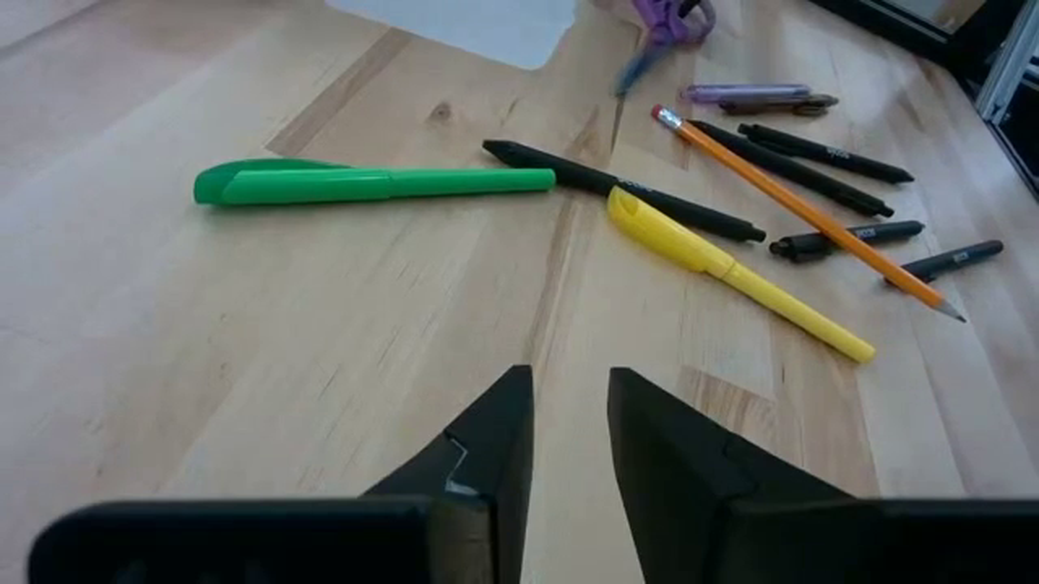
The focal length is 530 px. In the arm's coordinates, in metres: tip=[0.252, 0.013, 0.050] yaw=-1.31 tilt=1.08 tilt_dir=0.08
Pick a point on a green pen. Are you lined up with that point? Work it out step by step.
Green pen: pixel (375, 182)
Going straight down, the gripper lands at: (495, 487)
Gap right in the picture ≈ -0.053 m
Gap up in the picture ≈ 0.104 m
Picture right, in the arm's axes = (cos(yaw), sin(yaw)) = (cos(-1.31), sin(-1.31)) = (0.258, -0.966)
Picture up, in the arm's axes = (-sin(yaw), cos(yaw)) = (0.966, 0.258)
Move = gap right × picture right + gap up × picture up = -0.053 × (0.258, -0.966) + 0.104 × (0.966, 0.258) = (0.087, 0.078) m
Goal = tip + move = (0.252, 0.013) + (0.087, 0.078) = (0.339, 0.091) m
Distance to move = √(0.087² + 0.078²) = 0.117 m
Lined up (within 0.02 m)? 0.117 ≥ 0.02, so no
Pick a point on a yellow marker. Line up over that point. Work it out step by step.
Yellow marker: pixel (739, 276)
Going straight down, the gripper lands at: (495, 487)
Gap right in the picture ≈ 0.107 m
Gap up in the picture ≈ 0.103 m
Picture right, in the arm's axes = (cos(yaw), sin(yaw)) = (cos(-1.31), sin(-1.31)) = (0.258, -0.966)
Picture up, in the arm's axes = (-sin(yaw), cos(yaw)) = (0.966, 0.258)
Move = gap right × picture right + gap up × picture up = 0.107 × (0.258, -0.966) + 0.103 × (0.966, 0.258) = (0.127, -0.077) m
Goal = tip + move = (0.252, 0.013) + (0.127, -0.077) = (0.379, -0.064) m
Distance to move = √(0.127² + (-0.077)²) = 0.149 m
Lined up before the move (within 0.02 m)? 0.149 ≥ 0.02, so no
